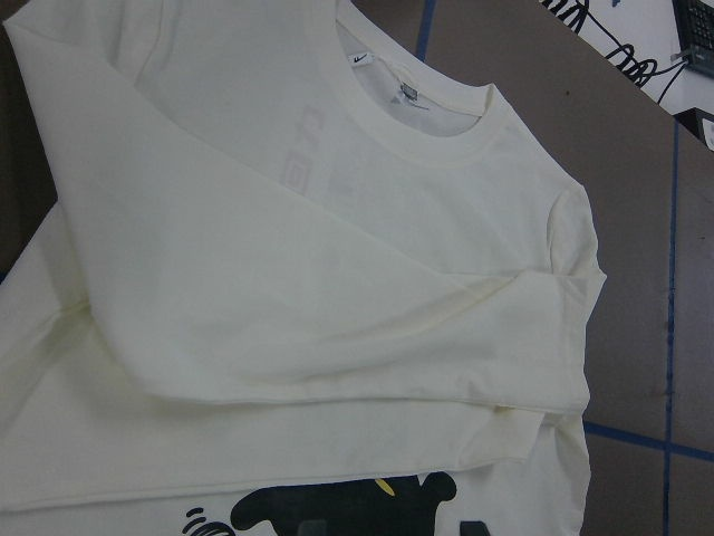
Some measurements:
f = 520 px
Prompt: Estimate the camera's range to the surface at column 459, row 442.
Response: 15in

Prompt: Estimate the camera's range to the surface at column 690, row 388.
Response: 23in

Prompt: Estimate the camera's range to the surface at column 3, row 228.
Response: 10in

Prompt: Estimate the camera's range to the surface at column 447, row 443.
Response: 15in

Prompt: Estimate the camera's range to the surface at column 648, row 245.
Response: 23in

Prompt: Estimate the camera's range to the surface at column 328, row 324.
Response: 13in

